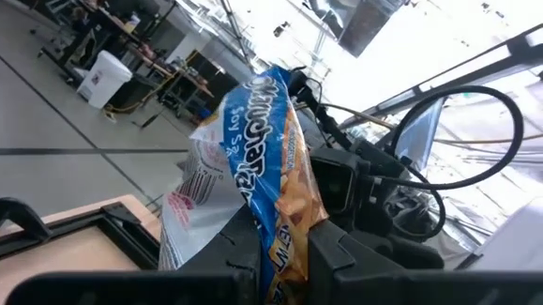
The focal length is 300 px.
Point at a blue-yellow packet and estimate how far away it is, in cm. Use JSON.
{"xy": [263, 143], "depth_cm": 8.9}
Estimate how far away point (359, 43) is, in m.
3.831
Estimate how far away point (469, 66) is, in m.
1.831
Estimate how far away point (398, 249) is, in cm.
22.7
